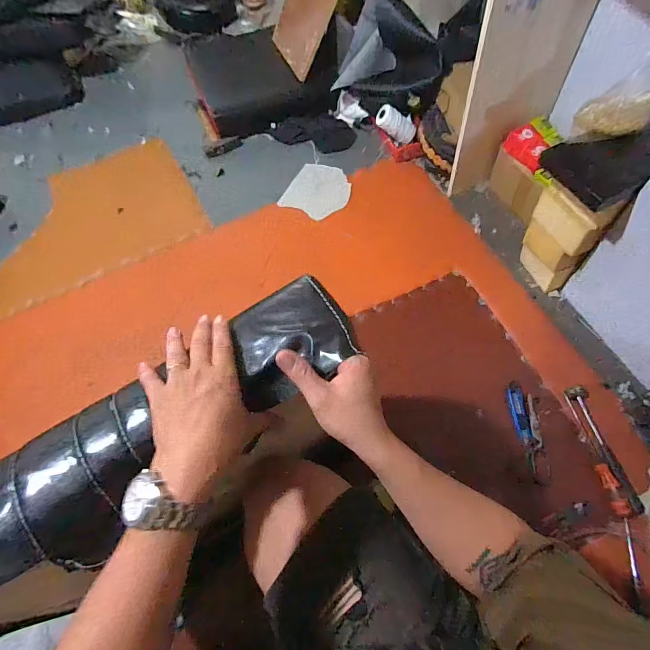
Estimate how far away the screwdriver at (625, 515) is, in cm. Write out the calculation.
Edges: (604, 463), (643, 610)
Actual span parallel to the image plane: about 31.3 cm
Span in pixels = sqrt((643 - 604)^2 + (610 - 463)^2) = 152 px
Focal length: about 370 px
Distance = focal length * actual span / span in pixels = 370 * 31.3 / 152 = 76.2 cm
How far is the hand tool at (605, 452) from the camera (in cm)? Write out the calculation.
Edges: (570, 387), (633, 515)
Actual span parallel to the image plane: about 31.3 cm
Span in pixels = sqrt((633 - 570)^2 + (515 - 387)^2) = 143 px
Distance = focal length * actual span / span in pixels = 370 * 31.3 / 143 = 81.0 cm
